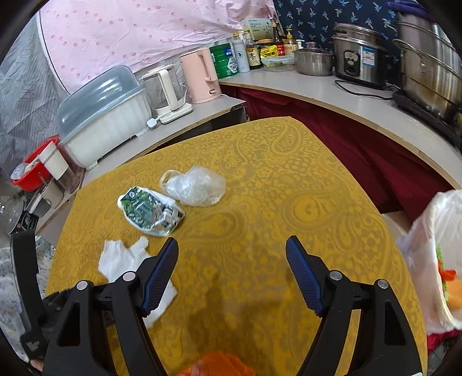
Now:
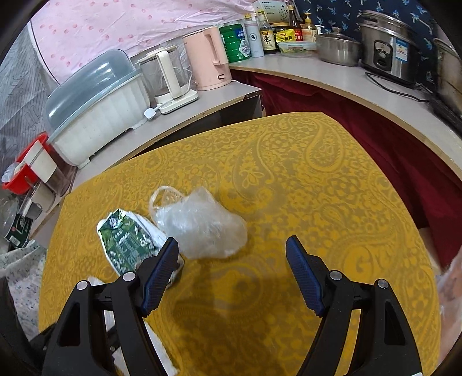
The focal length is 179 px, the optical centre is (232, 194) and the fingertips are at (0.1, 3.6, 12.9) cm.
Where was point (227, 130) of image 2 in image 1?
[216, 133]
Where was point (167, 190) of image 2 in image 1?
[172, 172]
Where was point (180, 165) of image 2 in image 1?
[181, 158]
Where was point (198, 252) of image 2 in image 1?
[196, 200]
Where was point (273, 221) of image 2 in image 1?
[245, 185]
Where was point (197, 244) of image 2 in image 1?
[195, 195]
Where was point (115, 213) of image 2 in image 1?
[133, 188]
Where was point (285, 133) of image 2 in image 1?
[258, 133]
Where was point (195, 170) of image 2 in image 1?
[192, 160]
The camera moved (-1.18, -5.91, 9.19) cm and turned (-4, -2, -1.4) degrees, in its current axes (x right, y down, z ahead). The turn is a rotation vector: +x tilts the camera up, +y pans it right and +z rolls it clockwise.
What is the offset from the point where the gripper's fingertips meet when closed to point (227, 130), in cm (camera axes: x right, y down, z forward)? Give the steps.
Match in image 1: (216, 133)
Lens distortion: too large to triangulate
Estimated depth ≈ 30.1 cm
Right of the camera ≈ -0.8 cm
Down from the camera ≈ -11.3 cm
From the fingertips = (right, down, depth) - fingertips = (-0.8, -11.3, 30.1) - (0.1, 3.6, 12.9) = (-0.9, -14.9, 17.2) cm
Between the fingers? no
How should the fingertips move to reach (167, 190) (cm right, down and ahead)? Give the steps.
Match in image 1: (172, 172)
Lens distortion: small
Without the rotation = (172, 172) rotated by (4, 2, 1.4) degrees = (179, 158)
Disparity in y = 158 - 190 = -32 px
Pixels from centre = 158 - 194 = -36 px
Depth = (focal length × move down - pixels from centre × move ahead) / disparity = (179 × (-5.91) - (-36) × 9.19) / (-32) = (-1057.89 - (-330.84)) / (-32) = -727.05 / (-32) = 22.7 cm
Right of the camera ≈ -8.7 cm
Down from the camera ≈ -0.5 cm
From the fingertips = (right, down, depth) - fingertips = (-8.7, -0.5, 22.7) - (0.1, 3.6, 12.9) = (-8.8, -4.1, 9.8) cm
Between the fingers? no
